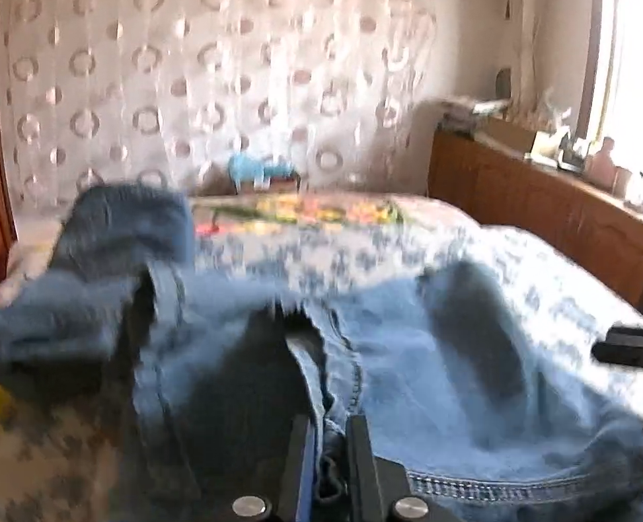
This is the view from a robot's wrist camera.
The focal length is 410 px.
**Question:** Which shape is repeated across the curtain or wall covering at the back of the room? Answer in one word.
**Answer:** Circles

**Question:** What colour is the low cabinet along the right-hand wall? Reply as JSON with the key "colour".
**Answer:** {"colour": "brown"}

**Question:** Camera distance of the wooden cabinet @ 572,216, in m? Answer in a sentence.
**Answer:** The camera is separated from the wooden cabinet @ 572,216 by 1.41 m.

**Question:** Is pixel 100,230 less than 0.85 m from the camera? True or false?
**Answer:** true

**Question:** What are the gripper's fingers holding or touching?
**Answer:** Blue denim fabric

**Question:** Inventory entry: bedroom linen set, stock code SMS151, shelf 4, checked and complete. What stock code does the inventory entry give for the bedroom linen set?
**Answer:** SMS151

